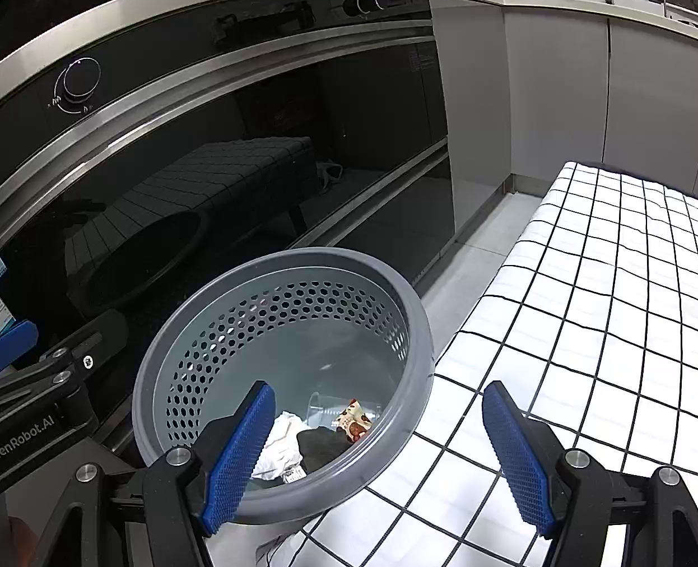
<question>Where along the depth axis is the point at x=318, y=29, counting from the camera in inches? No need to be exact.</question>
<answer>16</answer>
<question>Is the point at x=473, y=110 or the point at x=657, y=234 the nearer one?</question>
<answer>point at x=657, y=234</answer>
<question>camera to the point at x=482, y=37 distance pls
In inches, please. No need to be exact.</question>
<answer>29</answer>
